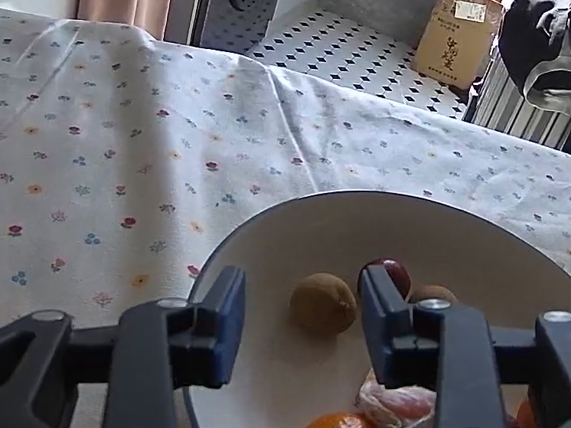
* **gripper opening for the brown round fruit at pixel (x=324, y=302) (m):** 0.03
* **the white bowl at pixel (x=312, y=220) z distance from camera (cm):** 26
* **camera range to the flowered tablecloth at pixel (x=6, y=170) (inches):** 11
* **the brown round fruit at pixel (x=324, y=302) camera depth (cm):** 24
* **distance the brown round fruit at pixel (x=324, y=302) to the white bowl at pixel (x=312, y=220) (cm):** 4
